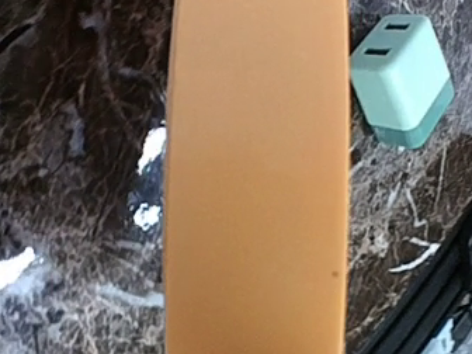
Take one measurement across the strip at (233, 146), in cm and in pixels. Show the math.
Actual span: about 3.1 cm
Edge pixels: (168, 145), (349, 148)
Apparent span = sqrt((349 - 168)^2 + (148 - 145)^2) = 181 px
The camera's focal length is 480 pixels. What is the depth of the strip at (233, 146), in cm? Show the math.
Distance = focal length * actual span / apparent span = 480 * 3.1 / 181 = 8.2 cm
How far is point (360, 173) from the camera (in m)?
0.217
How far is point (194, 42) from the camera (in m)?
0.081
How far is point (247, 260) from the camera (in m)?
0.080
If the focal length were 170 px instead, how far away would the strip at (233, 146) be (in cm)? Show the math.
Distance = focal length * actual span / apparent span = 170 * 3.1 / 181 = 2.9 cm
